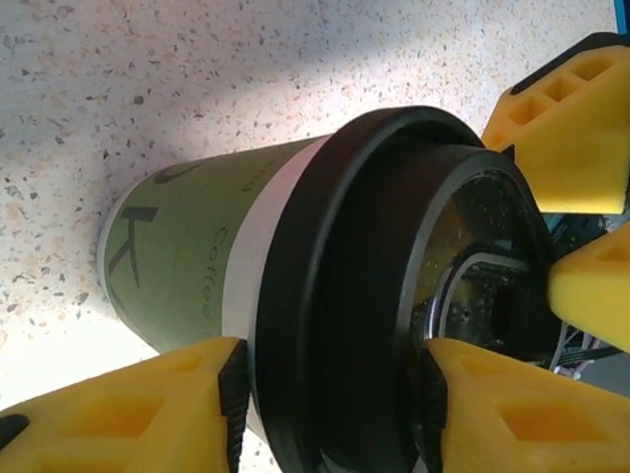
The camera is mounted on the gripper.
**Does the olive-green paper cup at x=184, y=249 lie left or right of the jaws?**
left

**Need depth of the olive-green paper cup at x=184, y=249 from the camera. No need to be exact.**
Somewhere near 123 mm.

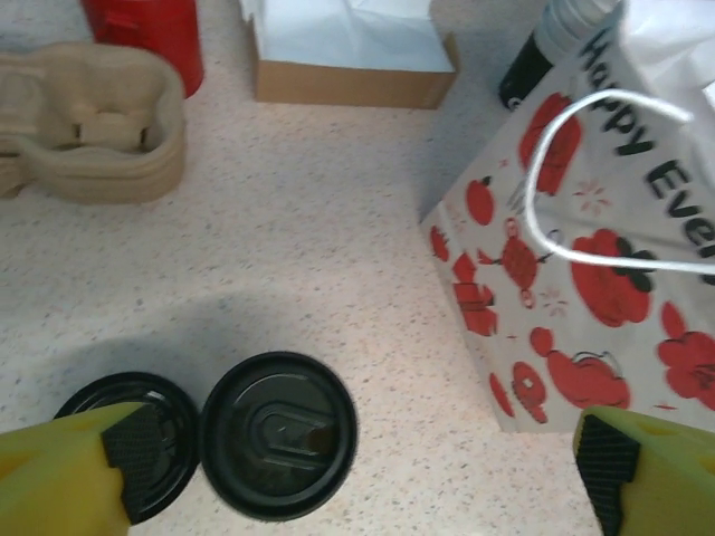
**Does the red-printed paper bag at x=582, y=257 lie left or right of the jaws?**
right

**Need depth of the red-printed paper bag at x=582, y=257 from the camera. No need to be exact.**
Somewhere near 192 mm.

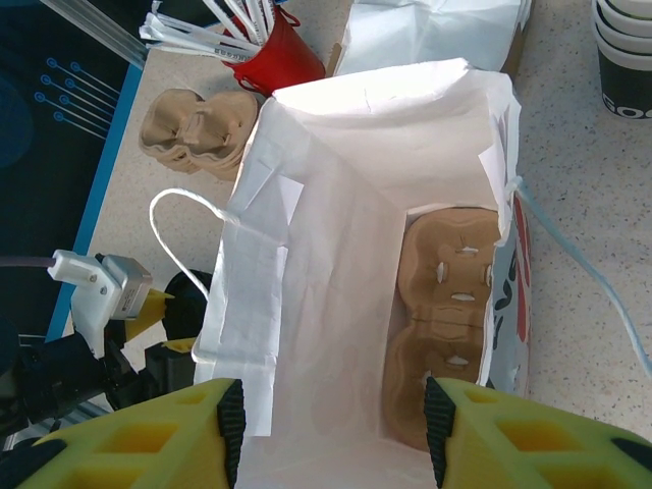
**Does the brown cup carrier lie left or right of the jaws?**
right

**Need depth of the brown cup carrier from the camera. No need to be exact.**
Somewhere near 358 mm.

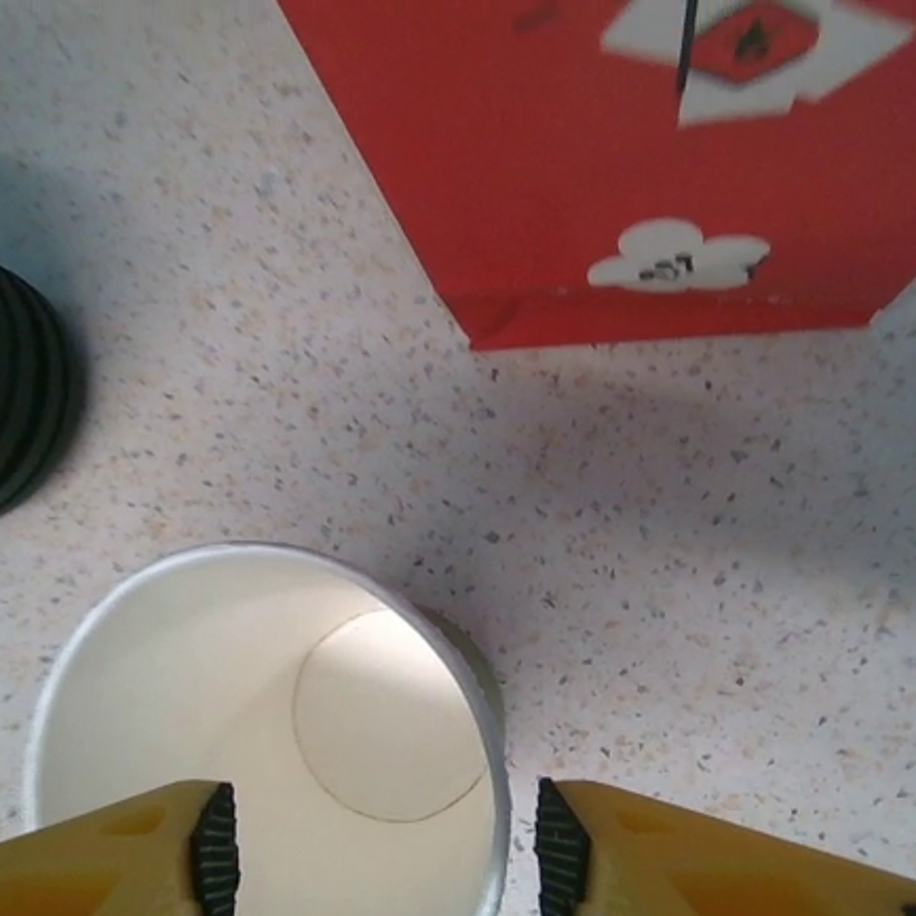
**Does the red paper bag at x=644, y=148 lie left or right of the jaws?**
right

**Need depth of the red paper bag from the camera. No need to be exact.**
Somewhere near 135 mm.

